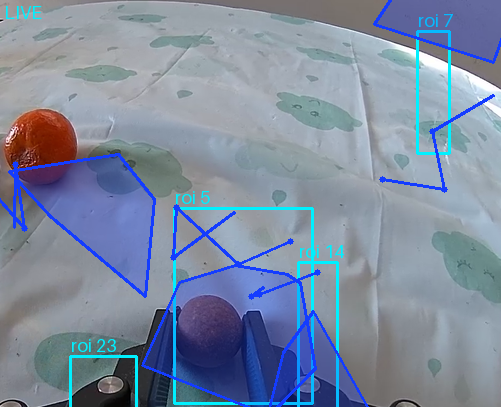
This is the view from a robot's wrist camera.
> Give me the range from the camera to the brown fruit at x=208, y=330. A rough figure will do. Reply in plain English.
The brown fruit at x=208, y=330 sits 10 centimetres from the camera.
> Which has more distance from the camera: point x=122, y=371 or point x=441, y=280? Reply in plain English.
Measured from the camera, the farther of point x=441, y=280 and point x=122, y=371 is point x=441, y=280.
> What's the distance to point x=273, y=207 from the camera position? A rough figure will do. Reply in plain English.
Measured from the camera, point x=273, y=207 is 17 centimetres away.
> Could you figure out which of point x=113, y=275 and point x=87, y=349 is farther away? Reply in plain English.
Of point x=113, y=275 and point x=87, y=349, the one sitting further away is point x=113, y=275.
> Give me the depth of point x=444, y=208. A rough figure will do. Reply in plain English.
Point x=444, y=208 appears at a camera distance of 19 centimetres.
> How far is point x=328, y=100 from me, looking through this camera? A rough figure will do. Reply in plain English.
The range from the camera to point x=328, y=100 is 26 centimetres.
